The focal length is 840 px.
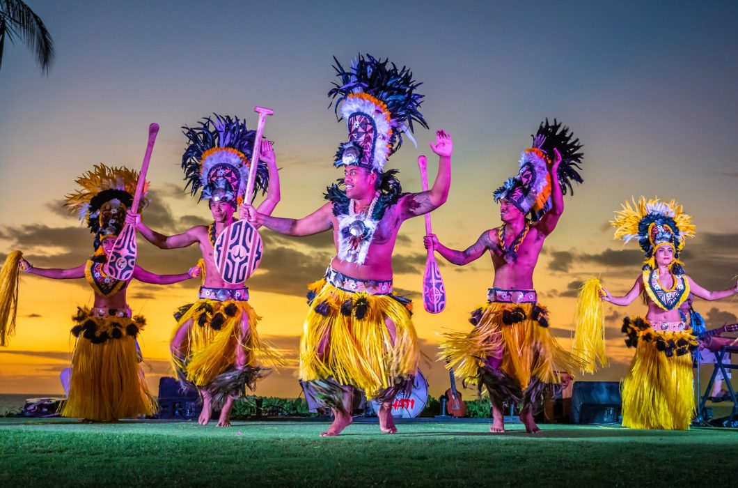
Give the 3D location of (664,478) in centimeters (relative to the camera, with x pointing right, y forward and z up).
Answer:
(126, 357, -100)

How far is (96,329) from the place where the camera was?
22.6 ft

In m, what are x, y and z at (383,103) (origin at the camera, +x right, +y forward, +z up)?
(0.10, 5.63, 0.95)

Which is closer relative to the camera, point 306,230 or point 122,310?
point 306,230

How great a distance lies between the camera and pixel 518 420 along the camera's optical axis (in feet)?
27.5

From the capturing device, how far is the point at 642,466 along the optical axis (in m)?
3.85

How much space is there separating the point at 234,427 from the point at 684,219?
440 cm

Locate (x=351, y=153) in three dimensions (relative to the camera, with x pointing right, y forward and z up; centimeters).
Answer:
(-12, 547, 59)

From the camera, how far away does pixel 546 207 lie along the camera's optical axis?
637 centimetres

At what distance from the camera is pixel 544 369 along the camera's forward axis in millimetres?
5863

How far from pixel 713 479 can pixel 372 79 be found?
335 centimetres

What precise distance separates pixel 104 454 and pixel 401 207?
250 centimetres

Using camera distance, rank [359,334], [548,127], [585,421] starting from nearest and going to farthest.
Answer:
[359,334], [548,127], [585,421]

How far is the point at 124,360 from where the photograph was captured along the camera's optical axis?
7.00 meters

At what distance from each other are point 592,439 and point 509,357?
869 millimetres

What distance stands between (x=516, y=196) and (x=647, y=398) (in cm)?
231

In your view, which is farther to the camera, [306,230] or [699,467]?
[306,230]

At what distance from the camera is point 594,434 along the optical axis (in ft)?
19.5

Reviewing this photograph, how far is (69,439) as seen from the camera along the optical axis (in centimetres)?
461

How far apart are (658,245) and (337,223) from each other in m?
3.41

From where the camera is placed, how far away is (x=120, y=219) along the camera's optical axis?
7.14 m

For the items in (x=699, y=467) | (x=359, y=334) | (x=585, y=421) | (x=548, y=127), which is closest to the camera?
(x=699, y=467)

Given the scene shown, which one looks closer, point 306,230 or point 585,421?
point 306,230
